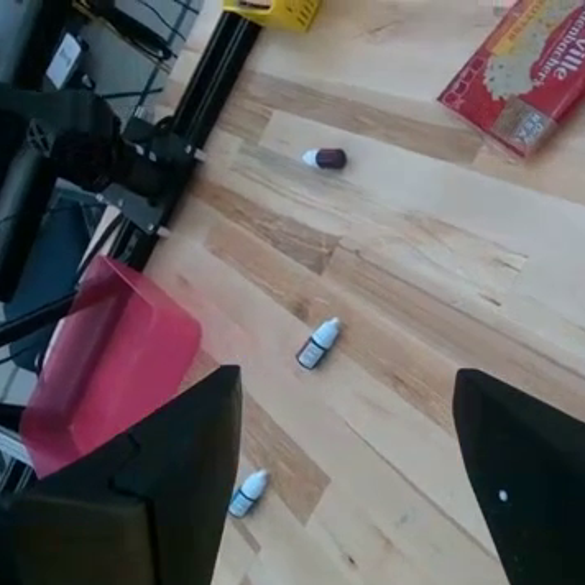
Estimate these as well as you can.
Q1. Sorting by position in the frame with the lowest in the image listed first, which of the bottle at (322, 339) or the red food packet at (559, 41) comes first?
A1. The bottle

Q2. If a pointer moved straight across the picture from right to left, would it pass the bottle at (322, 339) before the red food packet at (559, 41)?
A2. No

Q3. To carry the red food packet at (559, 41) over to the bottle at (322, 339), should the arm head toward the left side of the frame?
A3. Yes

